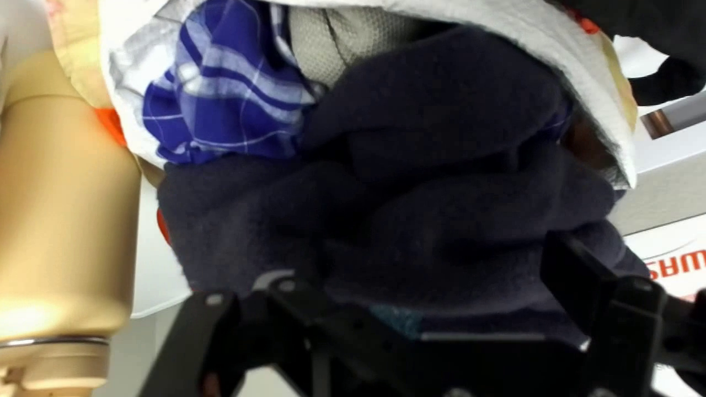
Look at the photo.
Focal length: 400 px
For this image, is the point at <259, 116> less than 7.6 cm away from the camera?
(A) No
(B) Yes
(A) No
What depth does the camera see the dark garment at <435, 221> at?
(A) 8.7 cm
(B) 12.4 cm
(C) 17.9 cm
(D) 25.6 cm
(C) 17.9 cm
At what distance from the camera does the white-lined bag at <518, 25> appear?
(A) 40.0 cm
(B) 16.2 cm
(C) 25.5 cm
(B) 16.2 cm
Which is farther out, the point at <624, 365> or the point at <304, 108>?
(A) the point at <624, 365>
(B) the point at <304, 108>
(B) the point at <304, 108>
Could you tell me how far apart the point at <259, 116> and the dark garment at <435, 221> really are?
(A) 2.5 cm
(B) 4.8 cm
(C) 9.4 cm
(C) 9.4 cm
